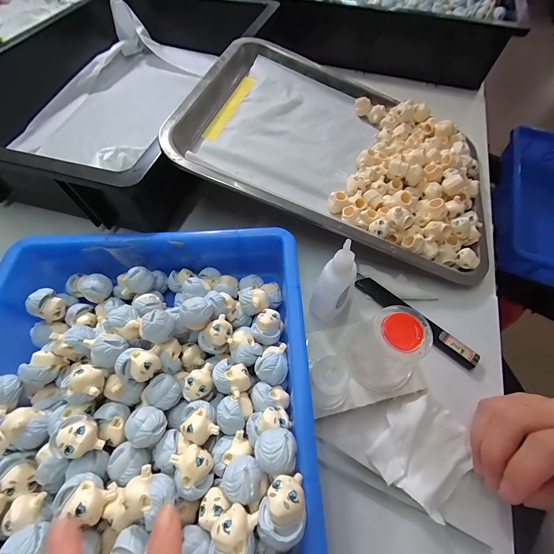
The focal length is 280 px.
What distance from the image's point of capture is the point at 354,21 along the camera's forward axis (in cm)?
48.0

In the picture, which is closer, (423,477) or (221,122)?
(423,477)

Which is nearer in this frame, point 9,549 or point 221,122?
point 9,549

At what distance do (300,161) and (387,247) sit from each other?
13.3 cm

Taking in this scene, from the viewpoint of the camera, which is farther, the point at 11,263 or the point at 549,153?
the point at 549,153

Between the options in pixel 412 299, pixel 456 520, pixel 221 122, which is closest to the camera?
pixel 456 520

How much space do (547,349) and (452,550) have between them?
1.784 feet

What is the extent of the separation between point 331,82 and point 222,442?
1.426ft

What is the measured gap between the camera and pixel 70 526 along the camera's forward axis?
140mm

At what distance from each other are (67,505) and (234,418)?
0.095 m

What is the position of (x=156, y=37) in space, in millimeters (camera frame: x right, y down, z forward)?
(-221, -439, 513)

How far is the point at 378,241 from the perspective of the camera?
0.877 feet

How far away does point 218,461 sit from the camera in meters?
0.177

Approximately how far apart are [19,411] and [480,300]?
392 millimetres

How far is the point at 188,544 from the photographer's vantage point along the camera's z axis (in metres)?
0.155

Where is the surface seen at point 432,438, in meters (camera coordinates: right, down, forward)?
(0.121, 0.126, 0.218)

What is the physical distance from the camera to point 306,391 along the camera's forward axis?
7.19 inches

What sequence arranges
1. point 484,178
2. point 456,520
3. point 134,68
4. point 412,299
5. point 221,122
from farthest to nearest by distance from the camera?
point 134,68 → point 484,178 → point 221,122 → point 412,299 → point 456,520

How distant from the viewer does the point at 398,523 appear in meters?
0.195

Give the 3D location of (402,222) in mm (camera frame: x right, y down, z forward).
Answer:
(121, -53, 269)

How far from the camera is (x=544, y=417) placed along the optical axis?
184 millimetres

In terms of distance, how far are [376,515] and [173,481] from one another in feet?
0.469

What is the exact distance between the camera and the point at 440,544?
0.190 metres
